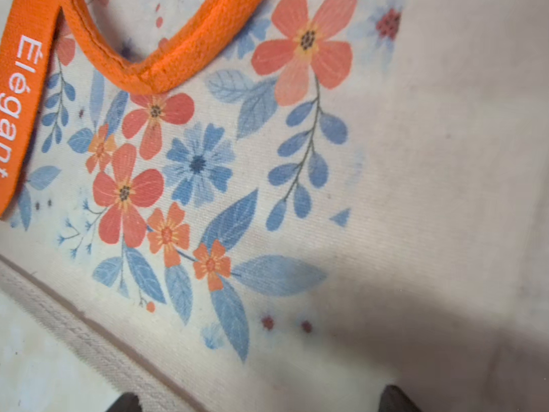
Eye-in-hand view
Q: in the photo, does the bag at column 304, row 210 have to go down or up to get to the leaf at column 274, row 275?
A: Down.
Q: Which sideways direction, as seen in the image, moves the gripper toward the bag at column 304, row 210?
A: Right.
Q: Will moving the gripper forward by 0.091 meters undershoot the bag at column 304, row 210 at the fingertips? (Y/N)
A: N.
